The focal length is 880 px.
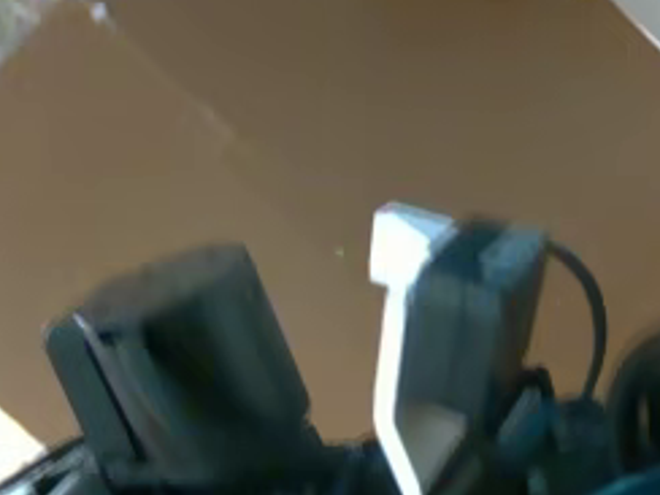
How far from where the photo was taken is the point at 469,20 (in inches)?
40.46

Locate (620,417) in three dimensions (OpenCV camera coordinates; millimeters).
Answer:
(82, 48, 240)

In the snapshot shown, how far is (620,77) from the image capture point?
3.375 ft

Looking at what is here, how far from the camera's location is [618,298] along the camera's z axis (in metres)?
1.03

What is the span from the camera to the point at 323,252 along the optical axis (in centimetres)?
102.7

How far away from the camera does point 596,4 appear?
1030 millimetres

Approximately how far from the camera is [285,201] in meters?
1.03

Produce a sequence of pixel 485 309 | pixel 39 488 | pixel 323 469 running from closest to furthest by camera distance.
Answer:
pixel 485 309 < pixel 323 469 < pixel 39 488

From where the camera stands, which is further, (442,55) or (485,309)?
(442,55)

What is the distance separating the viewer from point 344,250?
40.41 inches

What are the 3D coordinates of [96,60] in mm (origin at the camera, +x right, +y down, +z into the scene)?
(-261, -208, 1023)

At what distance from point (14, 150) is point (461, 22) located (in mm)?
529

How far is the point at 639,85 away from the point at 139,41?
57.9 cm

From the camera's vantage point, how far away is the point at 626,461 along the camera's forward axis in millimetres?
236

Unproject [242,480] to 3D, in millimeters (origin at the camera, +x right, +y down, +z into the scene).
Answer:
(-27, 74, 275)

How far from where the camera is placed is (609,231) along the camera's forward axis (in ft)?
3.37

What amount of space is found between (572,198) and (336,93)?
30.1 cm

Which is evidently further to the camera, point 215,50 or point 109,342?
point 215,50

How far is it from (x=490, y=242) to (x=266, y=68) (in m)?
0.83

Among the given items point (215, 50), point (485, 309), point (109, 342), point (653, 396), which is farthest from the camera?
point (215, 50)

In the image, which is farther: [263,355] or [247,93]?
[247,93]

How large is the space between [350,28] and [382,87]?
7.6cm

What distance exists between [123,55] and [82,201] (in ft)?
0.56
